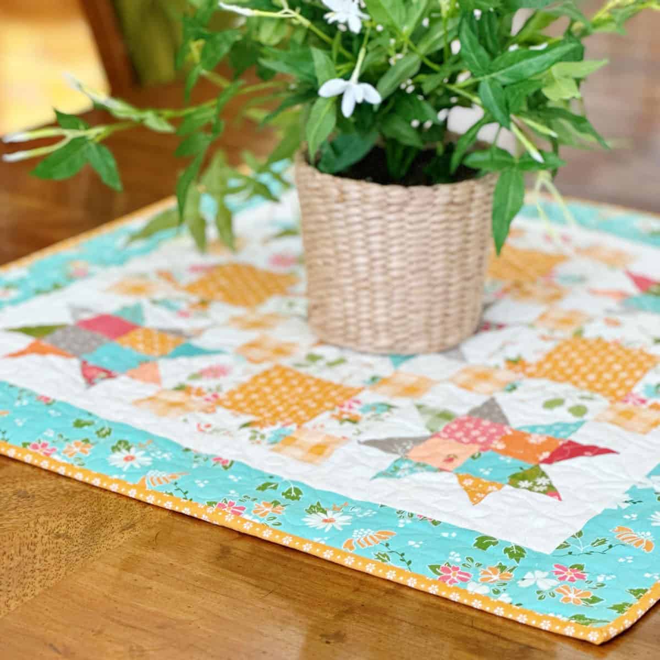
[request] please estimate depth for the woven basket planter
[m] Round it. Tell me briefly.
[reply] Looks like 1.3 m.
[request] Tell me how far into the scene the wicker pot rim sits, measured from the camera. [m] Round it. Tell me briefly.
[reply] It's about 1.3 m away.
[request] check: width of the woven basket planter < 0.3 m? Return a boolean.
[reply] True
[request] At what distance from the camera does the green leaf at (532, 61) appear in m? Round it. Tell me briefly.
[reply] Roughly 1.2 m from the viewpoint.
